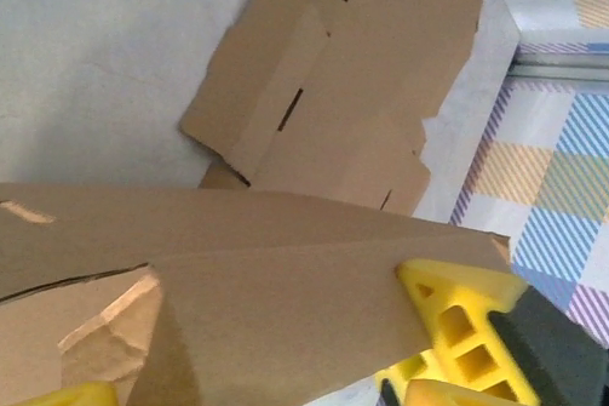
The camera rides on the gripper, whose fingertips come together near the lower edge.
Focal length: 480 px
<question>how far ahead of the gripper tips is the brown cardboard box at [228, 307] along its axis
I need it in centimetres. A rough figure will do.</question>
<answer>2 centimetres.</answer>
